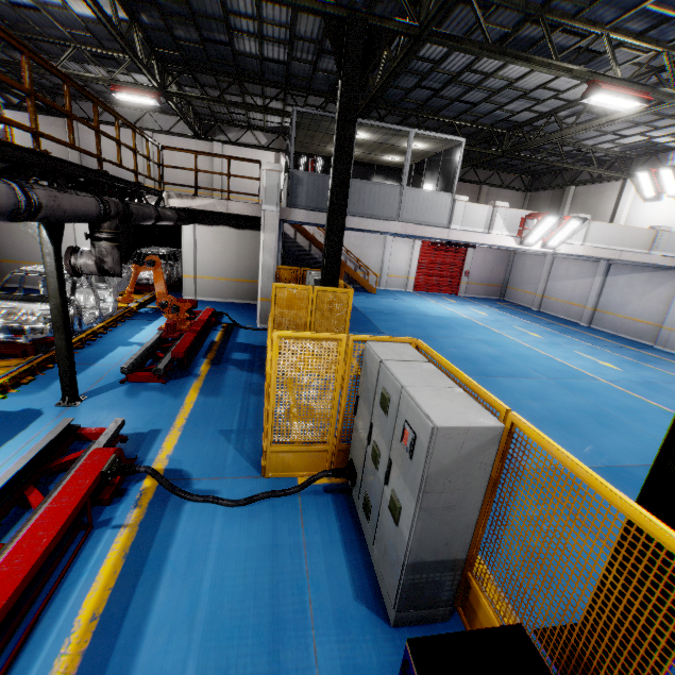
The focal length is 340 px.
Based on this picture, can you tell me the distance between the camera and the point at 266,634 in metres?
3.08

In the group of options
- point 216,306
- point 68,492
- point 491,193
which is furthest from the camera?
point 491,193

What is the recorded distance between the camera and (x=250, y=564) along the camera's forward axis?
3.69 m

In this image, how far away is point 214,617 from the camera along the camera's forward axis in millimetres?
3165

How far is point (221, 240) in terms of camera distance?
1484cm

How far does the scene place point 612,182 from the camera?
19.0 meters

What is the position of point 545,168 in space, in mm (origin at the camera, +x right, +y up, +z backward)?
(13634, 11074, -22301)

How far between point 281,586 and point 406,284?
23.8m

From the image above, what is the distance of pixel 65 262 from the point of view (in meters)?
6.25

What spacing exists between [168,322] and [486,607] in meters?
8.99

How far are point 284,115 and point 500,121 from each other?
9566mm

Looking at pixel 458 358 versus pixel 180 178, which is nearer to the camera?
pixel 458 358

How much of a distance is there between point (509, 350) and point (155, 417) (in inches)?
479

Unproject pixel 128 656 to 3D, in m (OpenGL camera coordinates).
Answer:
(-1.74, -2.64, -2.81)

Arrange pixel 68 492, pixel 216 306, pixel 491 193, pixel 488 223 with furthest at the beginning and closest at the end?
1. pixel 491 193
2. pixel 216 306
3. pixel 488 223
4. pixel 68 492

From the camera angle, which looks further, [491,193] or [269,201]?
[491,193]

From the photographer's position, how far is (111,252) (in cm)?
643

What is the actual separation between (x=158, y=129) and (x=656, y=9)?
22073 mm

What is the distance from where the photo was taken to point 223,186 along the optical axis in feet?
70.5

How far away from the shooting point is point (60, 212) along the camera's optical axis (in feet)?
15.4

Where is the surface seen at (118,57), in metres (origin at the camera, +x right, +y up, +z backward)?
(-8.65, 11.04, -13.43)

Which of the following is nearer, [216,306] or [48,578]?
[48,578]

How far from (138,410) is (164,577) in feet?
11.8
